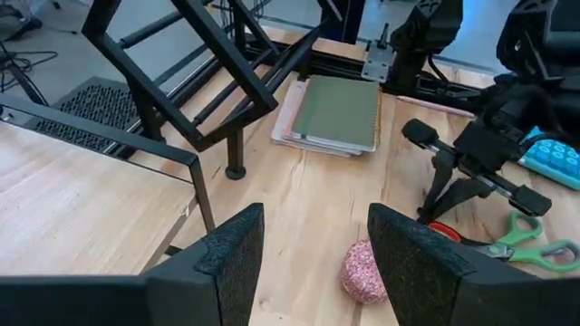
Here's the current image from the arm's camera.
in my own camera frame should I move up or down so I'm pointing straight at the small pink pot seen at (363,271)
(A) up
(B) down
(B) down

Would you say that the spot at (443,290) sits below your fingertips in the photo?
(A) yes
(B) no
(A) yes

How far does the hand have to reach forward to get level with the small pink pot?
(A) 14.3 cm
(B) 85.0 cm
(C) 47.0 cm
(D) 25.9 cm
(A) 14.3 cm

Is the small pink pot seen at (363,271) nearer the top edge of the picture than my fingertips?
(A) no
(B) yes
(A) no

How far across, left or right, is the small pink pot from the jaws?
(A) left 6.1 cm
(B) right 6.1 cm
(B) right 6.1 cm

